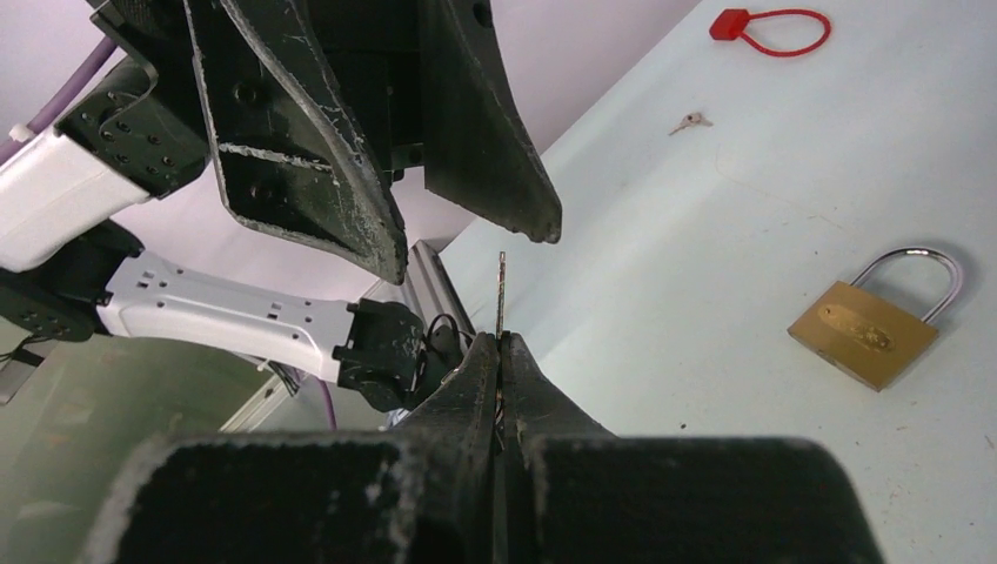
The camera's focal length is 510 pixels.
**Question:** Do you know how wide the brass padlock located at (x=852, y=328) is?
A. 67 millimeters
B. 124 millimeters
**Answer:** A

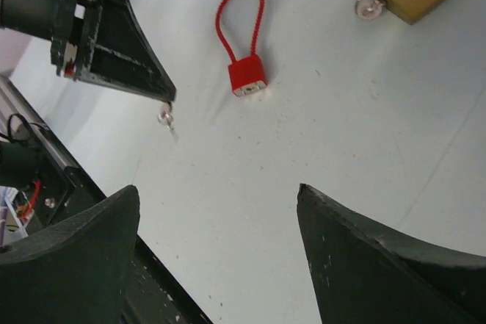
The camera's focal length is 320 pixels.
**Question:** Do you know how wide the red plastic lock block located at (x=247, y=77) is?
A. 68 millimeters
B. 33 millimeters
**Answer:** B

